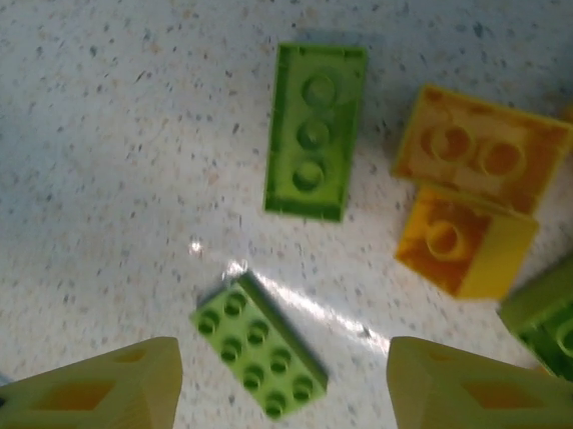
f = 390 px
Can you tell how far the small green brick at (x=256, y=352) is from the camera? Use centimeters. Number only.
17.5
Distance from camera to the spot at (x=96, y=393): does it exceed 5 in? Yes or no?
No.
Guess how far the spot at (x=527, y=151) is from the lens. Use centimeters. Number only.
12.5
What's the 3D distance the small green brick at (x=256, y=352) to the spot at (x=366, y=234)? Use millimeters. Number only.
72
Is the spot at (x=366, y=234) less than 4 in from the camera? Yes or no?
No.
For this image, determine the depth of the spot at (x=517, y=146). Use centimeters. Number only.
12.4
